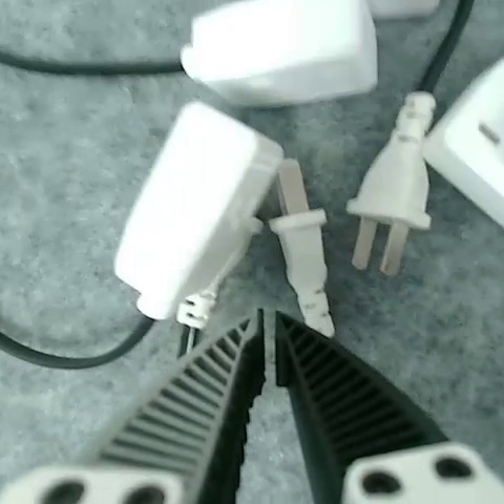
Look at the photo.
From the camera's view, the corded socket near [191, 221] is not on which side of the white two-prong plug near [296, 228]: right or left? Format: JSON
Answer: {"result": "right"}
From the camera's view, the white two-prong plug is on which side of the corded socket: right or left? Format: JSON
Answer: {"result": "right"}
